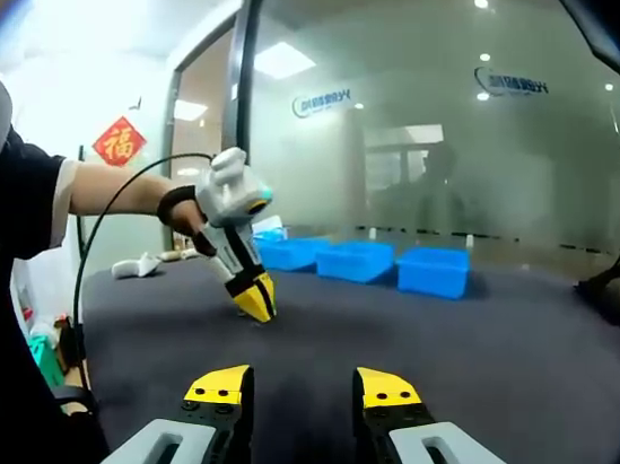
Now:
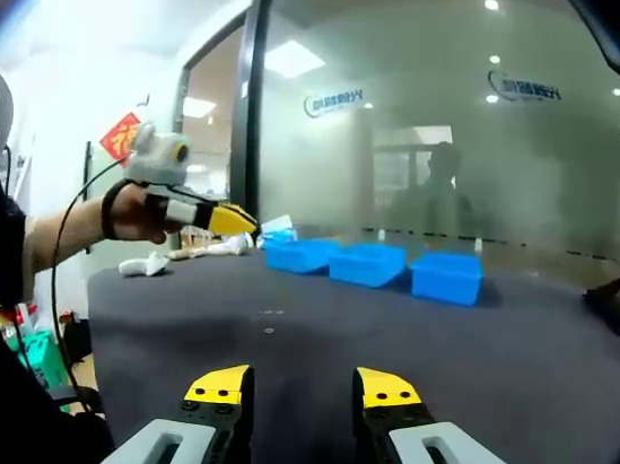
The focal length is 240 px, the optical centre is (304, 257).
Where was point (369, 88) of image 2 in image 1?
[359, 88]
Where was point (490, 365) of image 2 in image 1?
[482, 357]
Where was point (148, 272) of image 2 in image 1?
[140, 273]
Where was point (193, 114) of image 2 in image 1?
[184, 117]
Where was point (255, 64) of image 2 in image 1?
[245, 66]
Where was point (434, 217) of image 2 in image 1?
[426, 215]
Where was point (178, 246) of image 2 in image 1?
[171, 248]
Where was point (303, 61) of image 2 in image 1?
[293, 62]
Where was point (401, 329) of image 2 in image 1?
[392, 324]
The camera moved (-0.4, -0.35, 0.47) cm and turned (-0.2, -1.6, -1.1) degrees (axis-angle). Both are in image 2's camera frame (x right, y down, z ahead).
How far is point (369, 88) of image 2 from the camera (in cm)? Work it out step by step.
Same point in image 1: (359, 88)
Lens distortion: too large to triangulate
Depth by eye: about 60.4 cm
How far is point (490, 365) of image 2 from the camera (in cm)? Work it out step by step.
Same point in image 1: (482, 357)
Lens distortion: too large to triangulate
Depth by eye: about 16.0 cm
